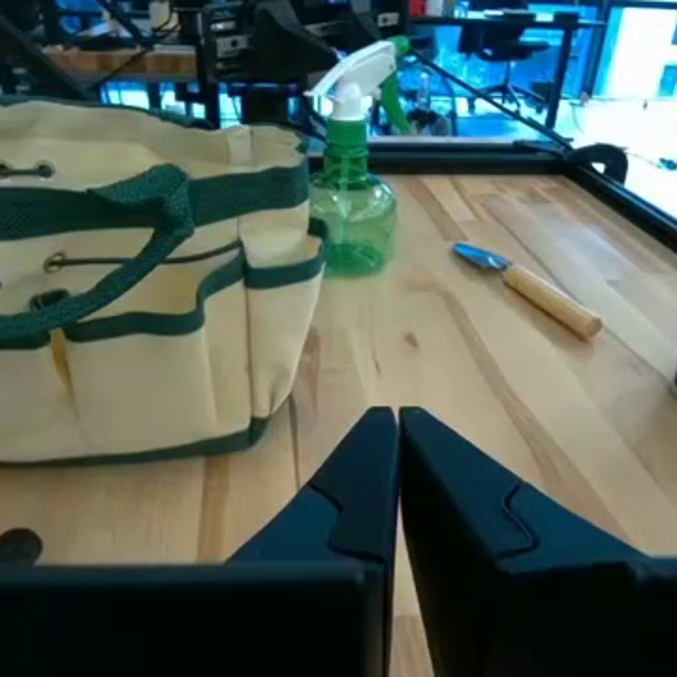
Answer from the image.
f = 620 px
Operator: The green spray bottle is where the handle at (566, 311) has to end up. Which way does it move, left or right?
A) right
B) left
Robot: B
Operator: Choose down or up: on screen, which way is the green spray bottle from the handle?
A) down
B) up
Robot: B
